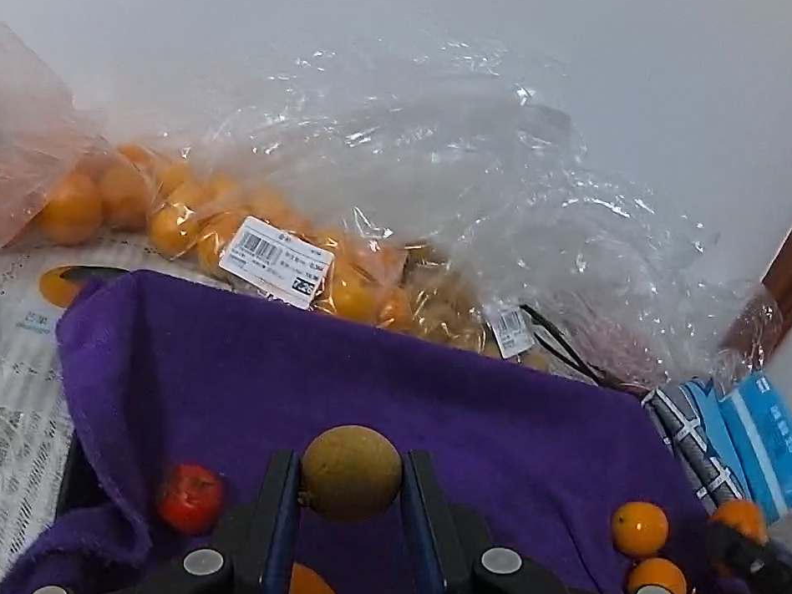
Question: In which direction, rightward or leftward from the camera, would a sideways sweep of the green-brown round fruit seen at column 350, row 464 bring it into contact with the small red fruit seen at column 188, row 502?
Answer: leftward

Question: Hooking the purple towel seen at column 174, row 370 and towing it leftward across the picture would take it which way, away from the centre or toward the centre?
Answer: away from the centre

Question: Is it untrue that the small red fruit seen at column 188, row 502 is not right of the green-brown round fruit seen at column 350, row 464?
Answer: no

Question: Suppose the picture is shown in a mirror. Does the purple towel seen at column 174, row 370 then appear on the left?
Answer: no

